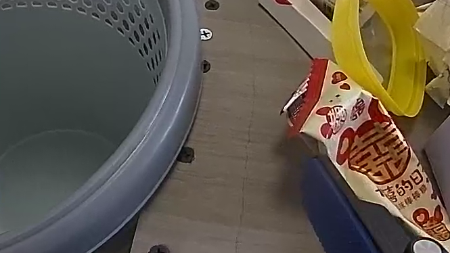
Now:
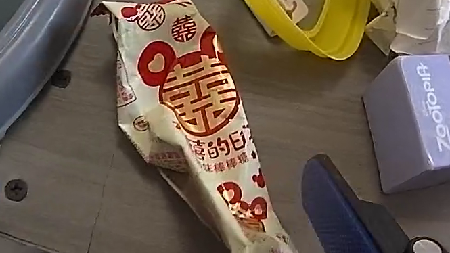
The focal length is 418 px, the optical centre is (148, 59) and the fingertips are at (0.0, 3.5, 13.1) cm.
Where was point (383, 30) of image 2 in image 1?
[440, 88]
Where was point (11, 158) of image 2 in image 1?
[151, 227]
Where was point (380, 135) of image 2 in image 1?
[445, 175]
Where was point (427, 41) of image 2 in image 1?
out of view
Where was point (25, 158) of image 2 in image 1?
[163, 226]
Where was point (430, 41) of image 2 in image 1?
out of view
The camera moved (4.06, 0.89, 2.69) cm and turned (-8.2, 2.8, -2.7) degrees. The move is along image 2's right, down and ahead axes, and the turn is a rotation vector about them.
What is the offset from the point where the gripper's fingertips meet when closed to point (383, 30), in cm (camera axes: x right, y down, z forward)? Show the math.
Match in image 1: (440, 88)
Lens distortion: too large to triangulate
Depth by eye ≈ 15.0 cm
Right of the camera ≈ 9.5 cm
Down from the camera ≈ -1.2 cm
From the fingertips = (right, down, depth) - fingertips = (9.5, -1.2, 15.0) - (0.0, 3.5, 13.1) = (9.5, -4.7, 1.9) cm
Would closing now pinch that exact spot? no
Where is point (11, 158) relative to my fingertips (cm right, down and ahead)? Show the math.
Match in image 1: (151, 227)
Lens distortion: large, but it has little effect on this depth
Corrected for the turn = (151, 227) rotated by (8.2, -2.8, 2.7) degrees = (125, 161)
Parallax in x = 125 - 11 = 114 px
Pixels from centre = 125 - 148 = -23 px
Depth = (focal length × move right - pixels from centre × move ahead) / parallax = (418 × 4.06 - (-23) × 2.69) / 114 = (1697.08 - (-61.87)) / 114 = 1758.95 / 114 = 15.4 cm
Right of the camera ≈ -5.3 cm
Down from the camera ≈ 3.9 cm
From the fingertips = (right, down, depth) - fingertips = (-5.3, 3.9, 15.4) - (0.0, 3.5, 13.1) = (-5.3, 0.4, 2.3) cm
Would closing now pinch that exact spot? no
